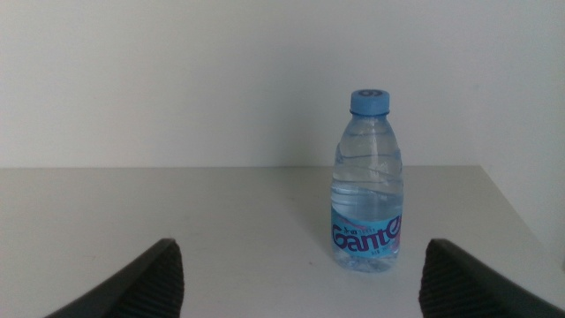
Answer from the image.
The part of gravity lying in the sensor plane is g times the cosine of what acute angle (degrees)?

24 deg

